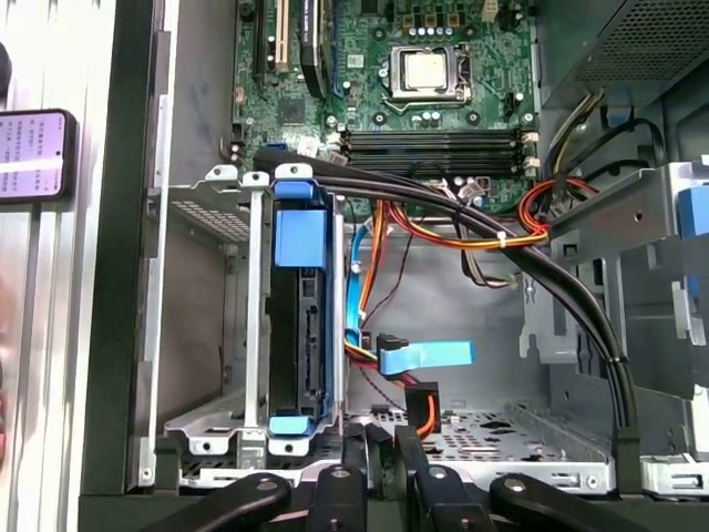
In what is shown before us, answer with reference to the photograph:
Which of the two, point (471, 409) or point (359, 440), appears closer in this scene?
point (359, 440)

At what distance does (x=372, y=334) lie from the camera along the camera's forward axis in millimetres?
346

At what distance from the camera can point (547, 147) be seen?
35.2cm

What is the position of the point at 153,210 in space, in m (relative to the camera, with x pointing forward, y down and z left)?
(0.192, -0.027, 0.088)

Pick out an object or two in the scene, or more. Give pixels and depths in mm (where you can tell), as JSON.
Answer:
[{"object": "flat blue-bracketed disk", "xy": [298, 323], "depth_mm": 198}, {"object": "motherboard", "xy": [443, 100], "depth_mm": 348}, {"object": "drive cage", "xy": [211, 427], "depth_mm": 202}, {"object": "processor lid", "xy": [427, 72], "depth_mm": 350}, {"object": "orange cables", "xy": [454, 243]}]

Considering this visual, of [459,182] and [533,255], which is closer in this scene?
[533,255]

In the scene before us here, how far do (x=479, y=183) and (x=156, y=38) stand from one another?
234mm

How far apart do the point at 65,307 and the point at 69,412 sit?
0.085 meters

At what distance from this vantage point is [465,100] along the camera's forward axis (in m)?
0.348

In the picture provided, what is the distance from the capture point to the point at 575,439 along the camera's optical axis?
215 mm

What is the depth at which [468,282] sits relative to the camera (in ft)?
1.146

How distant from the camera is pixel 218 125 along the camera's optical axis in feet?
1.073

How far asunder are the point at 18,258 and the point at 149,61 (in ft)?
0.890

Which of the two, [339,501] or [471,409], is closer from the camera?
[339,501]

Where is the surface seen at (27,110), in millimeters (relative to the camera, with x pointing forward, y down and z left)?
(367, -137, 278)

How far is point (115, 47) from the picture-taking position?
7.72 inches

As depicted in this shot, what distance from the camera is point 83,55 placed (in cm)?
38.7

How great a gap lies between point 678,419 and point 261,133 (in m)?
0.321
